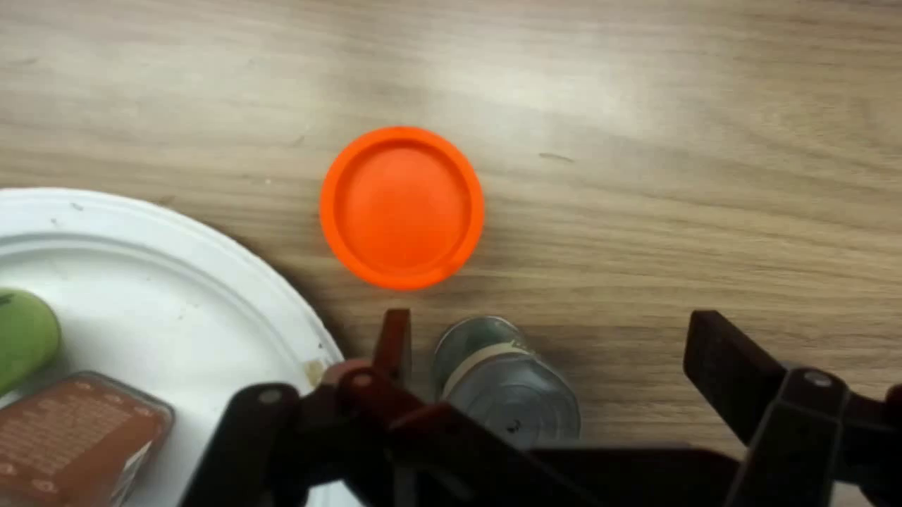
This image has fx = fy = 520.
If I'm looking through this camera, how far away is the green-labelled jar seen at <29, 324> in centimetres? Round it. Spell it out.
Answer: Nineteen centimetres.
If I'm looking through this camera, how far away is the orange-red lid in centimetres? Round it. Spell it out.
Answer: Sixteen centimetres.
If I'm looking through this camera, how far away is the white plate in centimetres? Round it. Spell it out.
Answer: Twenty-one centimetres.
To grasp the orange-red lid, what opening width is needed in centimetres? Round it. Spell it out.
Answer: Five centimetres.
